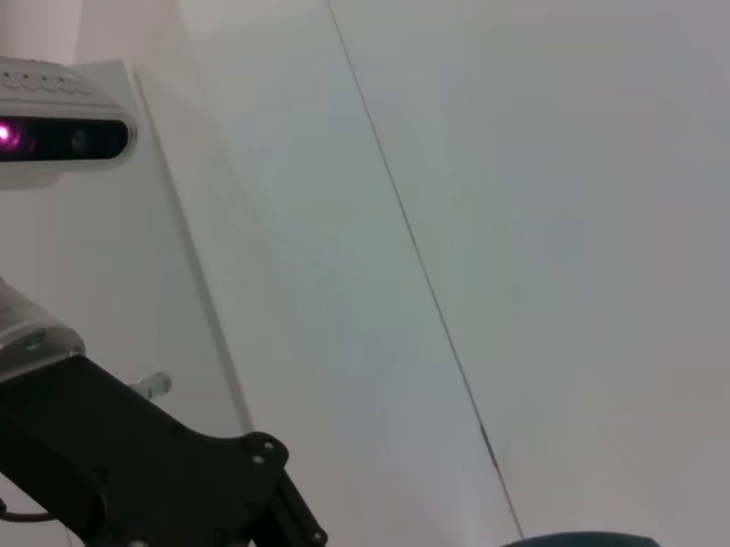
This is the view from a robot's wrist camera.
The z-distance from the camera to pixel x=386, y=270 is 28.2 inches.
The estimated depth of pixel x=91, y=313 from the camera is 51.1 inches.
Relative to the camera, pixel x=37, y=32 sits at a depth of 84.3 inches.
Out of pixel x=524, y=358 and pixel x=200, y=234, closest to the camera is pixel x=524, y=358.
